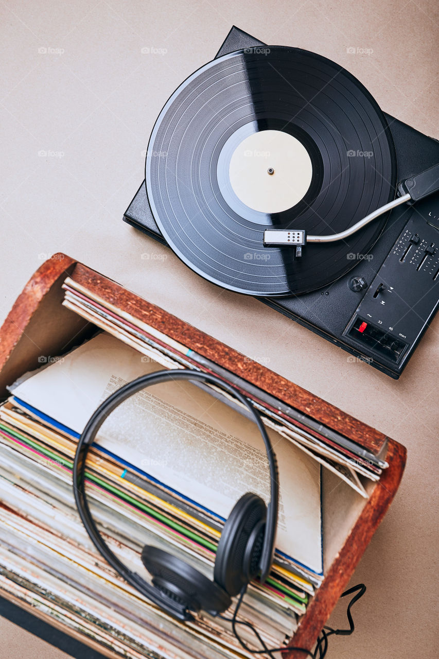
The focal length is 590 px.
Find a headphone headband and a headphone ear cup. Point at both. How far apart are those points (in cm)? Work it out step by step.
Headphone headband: pixel (84, 503), depth ≈ 44.4 cm
Headphone ear cup: pixel (241, 543), depth ≈ 42.4 cm
Difference across the image ≈ 11.9 cm
Depth difference = 44.4 - 42.4 = 2.0 cm
Straight-line distance = √(difference across the image² + depth difference²) = √(11.9² + 2.0²) = 12.1 cm
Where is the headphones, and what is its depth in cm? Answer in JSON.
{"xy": [235, 535], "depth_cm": 41.6}
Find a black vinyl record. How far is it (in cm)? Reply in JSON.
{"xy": [248, 113], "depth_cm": 72.6}
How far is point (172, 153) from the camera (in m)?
0.731
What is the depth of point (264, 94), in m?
0.722
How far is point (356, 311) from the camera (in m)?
0.727
